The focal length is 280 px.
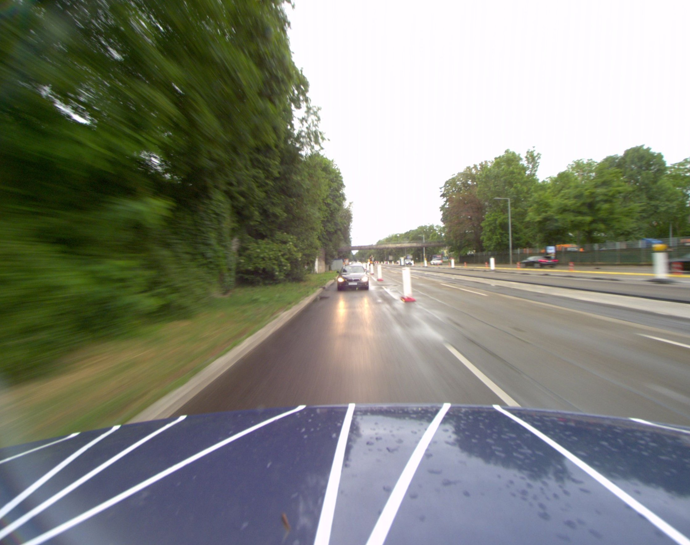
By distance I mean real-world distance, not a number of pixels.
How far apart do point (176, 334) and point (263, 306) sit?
401 cm

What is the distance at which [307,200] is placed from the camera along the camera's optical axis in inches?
779

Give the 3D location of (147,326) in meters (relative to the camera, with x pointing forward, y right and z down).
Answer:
(6.69, -4.55, 1.24)

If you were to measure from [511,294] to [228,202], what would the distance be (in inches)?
472

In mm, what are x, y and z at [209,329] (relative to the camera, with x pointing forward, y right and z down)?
(6536, -3070, 1280)

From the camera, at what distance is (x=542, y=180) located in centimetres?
4460

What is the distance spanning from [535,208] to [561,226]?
4088mm

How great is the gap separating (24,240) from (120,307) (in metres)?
1.94

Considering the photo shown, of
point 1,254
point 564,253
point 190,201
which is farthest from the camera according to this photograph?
point 564,253

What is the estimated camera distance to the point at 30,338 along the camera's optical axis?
3532mm

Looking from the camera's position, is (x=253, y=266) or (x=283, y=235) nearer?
(x=253, y=266)

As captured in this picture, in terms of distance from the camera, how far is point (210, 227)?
10.9 m

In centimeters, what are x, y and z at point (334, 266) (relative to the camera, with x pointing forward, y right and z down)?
(5477, -205, -133)

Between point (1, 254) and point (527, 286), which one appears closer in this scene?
point (1, 254)

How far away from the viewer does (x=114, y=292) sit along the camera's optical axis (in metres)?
5.28

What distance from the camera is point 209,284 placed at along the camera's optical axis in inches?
361

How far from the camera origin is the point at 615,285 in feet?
34.3

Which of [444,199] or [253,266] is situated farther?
[444,199]

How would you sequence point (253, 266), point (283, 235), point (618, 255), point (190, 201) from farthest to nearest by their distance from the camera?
point (618, 255), point (283, 235), point (253, 266), point (190, 201)

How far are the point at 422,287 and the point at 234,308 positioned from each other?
846cm

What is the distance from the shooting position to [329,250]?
49196 mm

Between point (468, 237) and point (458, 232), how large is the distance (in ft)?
9.46

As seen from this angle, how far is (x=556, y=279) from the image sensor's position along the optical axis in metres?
13.4
